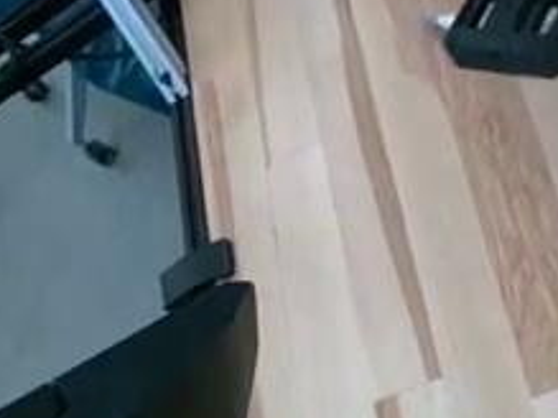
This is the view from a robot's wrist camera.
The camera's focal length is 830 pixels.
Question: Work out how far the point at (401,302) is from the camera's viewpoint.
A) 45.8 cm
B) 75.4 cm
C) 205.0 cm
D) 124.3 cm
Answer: A)

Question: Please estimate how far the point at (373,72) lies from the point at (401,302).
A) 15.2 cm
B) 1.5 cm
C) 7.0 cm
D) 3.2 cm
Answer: A)

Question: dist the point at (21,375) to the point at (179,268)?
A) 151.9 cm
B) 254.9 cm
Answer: A)

